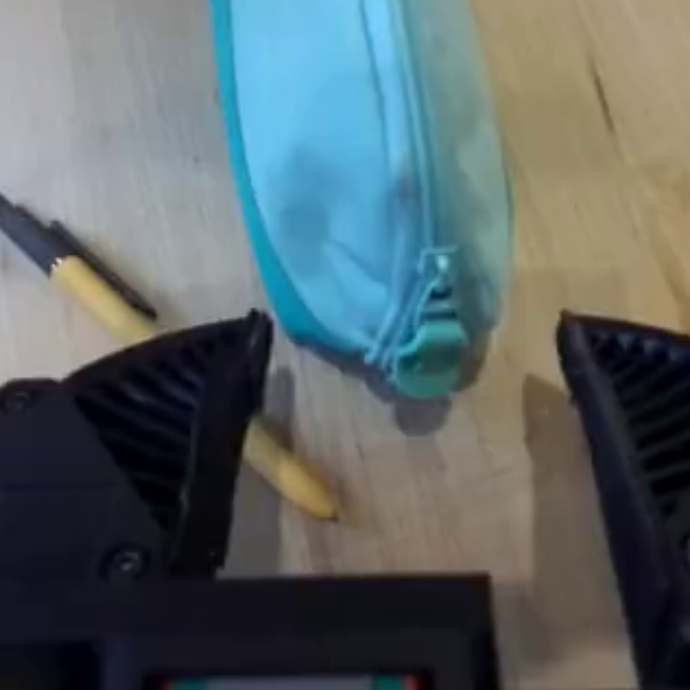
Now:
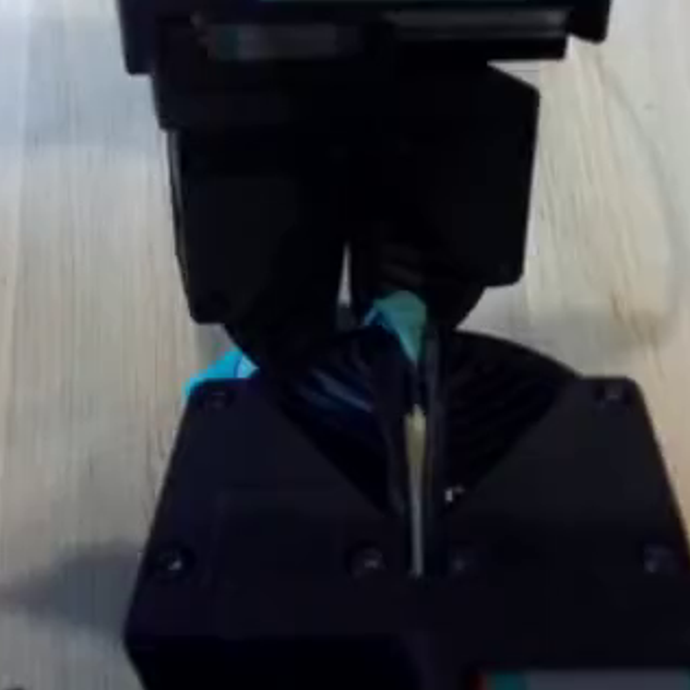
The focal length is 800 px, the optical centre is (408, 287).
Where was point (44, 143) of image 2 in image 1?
out of view
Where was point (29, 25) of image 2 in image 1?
out of view
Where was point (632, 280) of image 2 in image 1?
out of view
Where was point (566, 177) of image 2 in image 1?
out of view
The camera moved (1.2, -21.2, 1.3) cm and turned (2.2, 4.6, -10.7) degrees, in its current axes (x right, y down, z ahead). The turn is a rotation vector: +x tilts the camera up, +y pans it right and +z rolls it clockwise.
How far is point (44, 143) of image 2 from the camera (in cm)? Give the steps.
In image 1: out of view, so can't triangulate
Estimated depth ≈ 30.9 cm
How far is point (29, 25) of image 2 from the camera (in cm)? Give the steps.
In image 1: out of view, so can't triangulate
Estimated depth ≈ 32.0 cm
